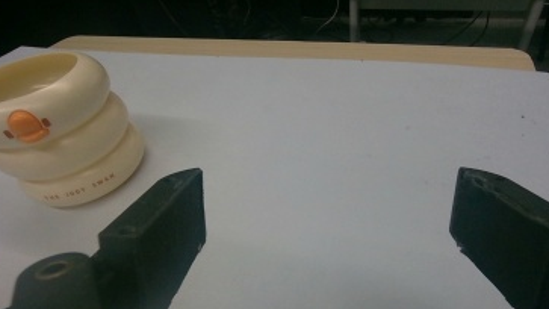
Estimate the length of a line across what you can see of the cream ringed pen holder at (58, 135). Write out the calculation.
Actual size ≈ 12.7 cm
Edges: (19, 61), (89, 200)
Size in pixels = √((89 − 19)² + (200 − 61)²) = 156 px
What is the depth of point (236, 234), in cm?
23.6
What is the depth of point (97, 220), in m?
0.260
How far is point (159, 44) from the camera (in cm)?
56.5
